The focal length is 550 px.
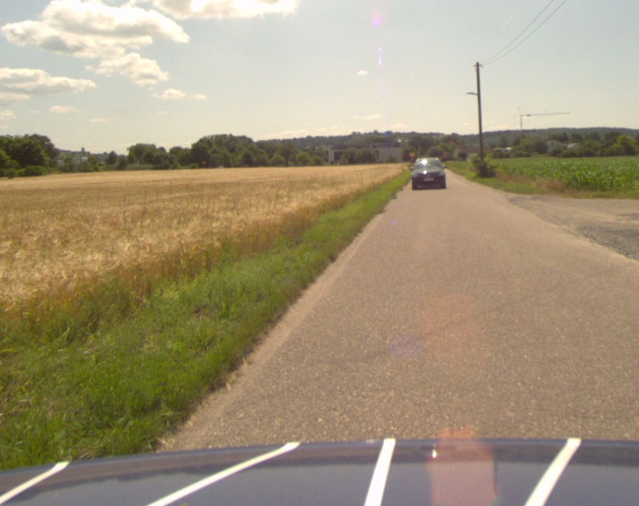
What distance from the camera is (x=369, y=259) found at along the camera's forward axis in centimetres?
946

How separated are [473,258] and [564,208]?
9398 millimetres

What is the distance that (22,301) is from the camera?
18.6ft

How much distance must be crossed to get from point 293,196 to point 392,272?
10.7 meters

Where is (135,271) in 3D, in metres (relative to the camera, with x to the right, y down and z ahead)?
(-2.13, 0.17, 6.96)

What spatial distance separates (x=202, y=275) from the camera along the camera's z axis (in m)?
8.20

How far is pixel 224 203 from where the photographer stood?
16.1 meters

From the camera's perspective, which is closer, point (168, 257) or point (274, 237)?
point (168, 257)

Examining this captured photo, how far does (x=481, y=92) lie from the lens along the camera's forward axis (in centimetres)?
3620

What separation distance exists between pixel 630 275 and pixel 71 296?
731cm

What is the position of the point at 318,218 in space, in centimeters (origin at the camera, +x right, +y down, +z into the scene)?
(6, -98, 1497)

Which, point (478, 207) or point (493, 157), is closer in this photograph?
point (478, 207)

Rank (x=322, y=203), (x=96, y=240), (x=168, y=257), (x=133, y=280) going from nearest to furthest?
(x=133, y=280) < (x=168, y=257) < (x=96, y=240) < (x=322, y=203)

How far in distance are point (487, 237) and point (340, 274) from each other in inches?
174

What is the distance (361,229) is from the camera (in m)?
12.3

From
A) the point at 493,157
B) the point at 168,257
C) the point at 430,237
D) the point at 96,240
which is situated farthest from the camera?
the point at 493,157

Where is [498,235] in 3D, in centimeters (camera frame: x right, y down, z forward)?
(399, -36, 1167)

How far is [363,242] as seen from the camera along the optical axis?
1138cm

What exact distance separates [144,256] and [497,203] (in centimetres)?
1478

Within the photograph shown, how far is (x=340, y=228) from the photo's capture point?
498 inches

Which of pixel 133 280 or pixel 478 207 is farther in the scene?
pixel 478 207

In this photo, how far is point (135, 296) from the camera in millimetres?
6943

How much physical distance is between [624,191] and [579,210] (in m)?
5.25
